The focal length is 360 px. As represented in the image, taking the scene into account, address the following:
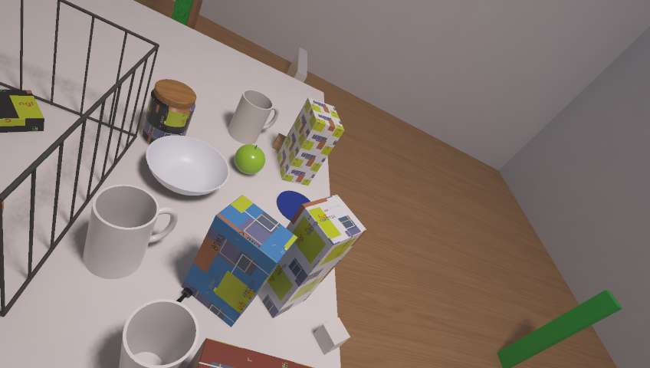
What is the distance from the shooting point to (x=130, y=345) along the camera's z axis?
406 mm

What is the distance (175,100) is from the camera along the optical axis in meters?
0.634

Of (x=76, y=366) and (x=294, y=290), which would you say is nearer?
(x=76, y=366)

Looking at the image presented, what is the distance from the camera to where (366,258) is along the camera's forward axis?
6.589 feet

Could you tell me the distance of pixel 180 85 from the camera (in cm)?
67.4

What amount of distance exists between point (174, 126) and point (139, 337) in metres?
0.382

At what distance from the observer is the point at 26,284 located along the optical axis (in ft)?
1.403

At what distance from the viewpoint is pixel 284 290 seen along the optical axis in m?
0.529

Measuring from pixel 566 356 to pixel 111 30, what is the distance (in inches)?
113.04

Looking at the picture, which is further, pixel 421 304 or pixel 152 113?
pixel 421 304

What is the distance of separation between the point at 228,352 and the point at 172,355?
7.2cm

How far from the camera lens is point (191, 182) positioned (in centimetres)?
67.0

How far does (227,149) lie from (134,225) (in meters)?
0.315

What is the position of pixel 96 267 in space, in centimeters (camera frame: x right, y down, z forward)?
(-29.3, 10.7, 46.7)

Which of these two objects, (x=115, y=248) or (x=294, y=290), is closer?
(x=115, y=248)

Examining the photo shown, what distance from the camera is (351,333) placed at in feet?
5.266

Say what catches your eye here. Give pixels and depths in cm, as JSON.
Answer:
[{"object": "jar", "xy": [169, 110], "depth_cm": 64.0}, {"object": "cup", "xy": [159, 335], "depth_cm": 42.4}, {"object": "box", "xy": [311, 252], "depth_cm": 48.0}]

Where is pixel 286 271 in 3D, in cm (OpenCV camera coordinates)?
(-5.5, 12.5, 52.0)
